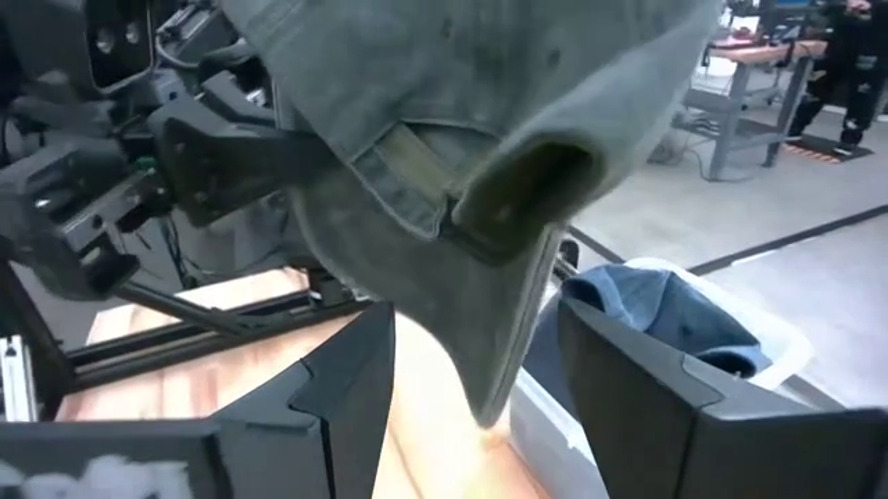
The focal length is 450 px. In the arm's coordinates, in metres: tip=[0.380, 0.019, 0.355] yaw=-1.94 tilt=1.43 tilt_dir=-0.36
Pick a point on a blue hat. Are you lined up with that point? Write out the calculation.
Blue hat: at (666, 312)
Going straight down, the gripper lands: below the picture
Offset right in the picture ~ 0.205 m
Offset up in the picture ~ 0.300 m
Picture right, in the arm's axes = (cos(yaw), sin(yaw)) = (cos(-1.94), sin(-1.94)) = (-0.361, -0.933)
Picture up, in the arm's axes = (-sin(yaw), cos(yaw)) = (0.933, -0.361)
Move = offset right * picture right + offset up * picture up = 0.205 * (-0.361, -0.933) + 0.300 * (0.933, -0.361) = (0.206, -0.300) m
Target = tip + move = (0.380, 0.019) + (0.206, -0.300) = (0.586, -0.281) m
Distance to move = sqrt(0.206**2 + (-0.300)**2) = 0.364 m
Lined up (within 0.02 m)? 0.364 >= 0.02, so no
